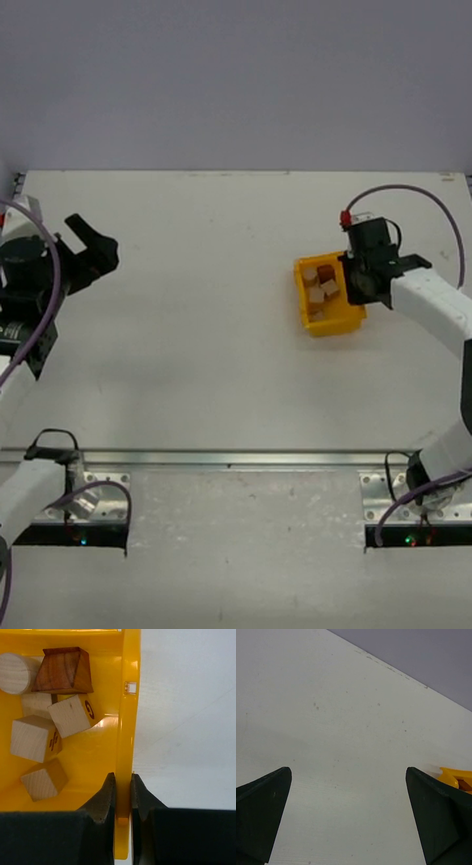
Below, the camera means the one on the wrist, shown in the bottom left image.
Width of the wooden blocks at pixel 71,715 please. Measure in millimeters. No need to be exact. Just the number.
38
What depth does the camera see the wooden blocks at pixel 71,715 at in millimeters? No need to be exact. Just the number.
162
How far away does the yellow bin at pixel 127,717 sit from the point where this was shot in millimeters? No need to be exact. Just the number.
108
